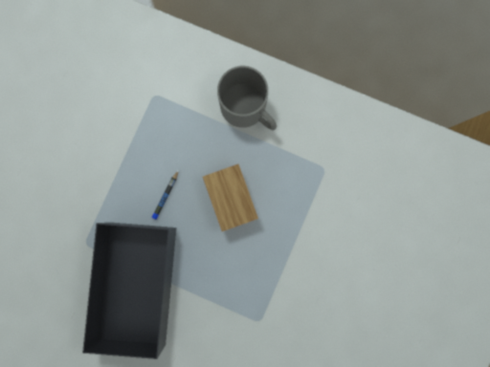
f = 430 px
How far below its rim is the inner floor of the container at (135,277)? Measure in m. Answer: 0.07m.
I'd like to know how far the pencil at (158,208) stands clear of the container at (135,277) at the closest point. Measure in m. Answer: 0.01m.
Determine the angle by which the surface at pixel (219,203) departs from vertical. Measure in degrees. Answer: 90 degrees.
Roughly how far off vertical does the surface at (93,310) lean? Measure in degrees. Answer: 0 degrees.
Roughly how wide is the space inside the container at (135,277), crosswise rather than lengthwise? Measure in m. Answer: 0.12m.
